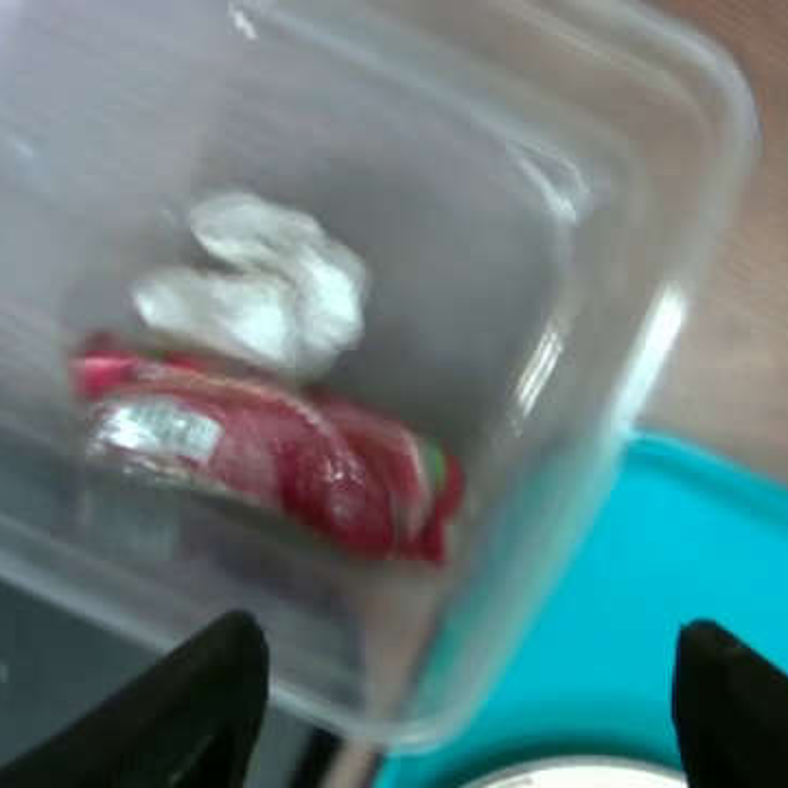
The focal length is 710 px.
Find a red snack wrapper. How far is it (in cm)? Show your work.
Pixel: (204, 430)
Edges: (75, 381), (451, 512)
Size in the image = √((451 − 75)² + (512 − 381)²) = 398 px
Physical size ≈ 12.8 cm
Depth = focal length × physical size ÷ size in the image = 710 × 12.8 ÷ 398 = 22.8 cm
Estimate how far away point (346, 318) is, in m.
0.22
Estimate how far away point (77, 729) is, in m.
0.06
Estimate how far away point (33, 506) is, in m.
0.27
